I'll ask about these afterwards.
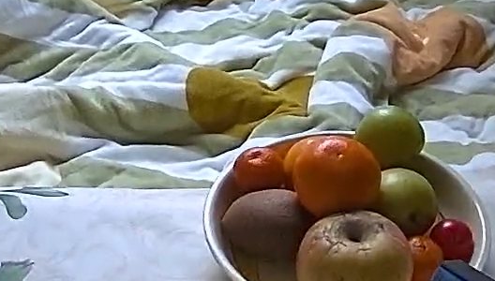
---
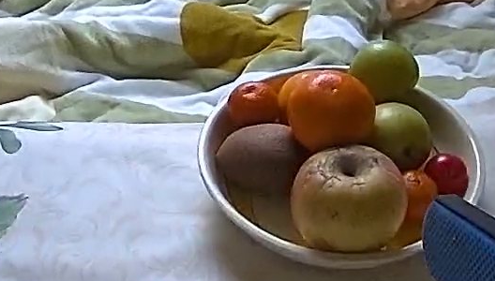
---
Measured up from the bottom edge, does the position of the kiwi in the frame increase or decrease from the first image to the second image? increase
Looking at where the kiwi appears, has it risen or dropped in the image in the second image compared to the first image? risen
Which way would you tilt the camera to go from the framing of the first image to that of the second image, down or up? down
